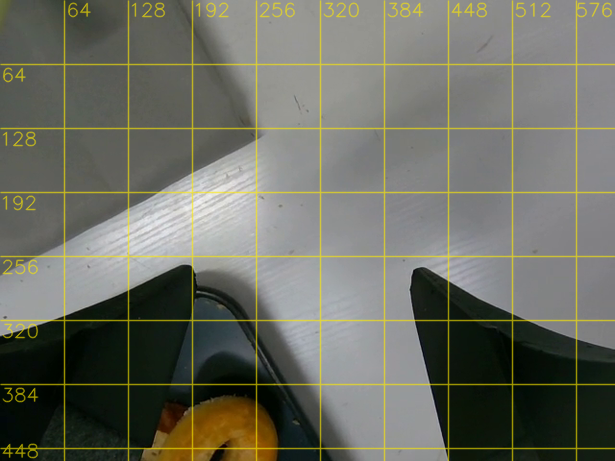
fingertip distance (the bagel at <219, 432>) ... 16.9 cm
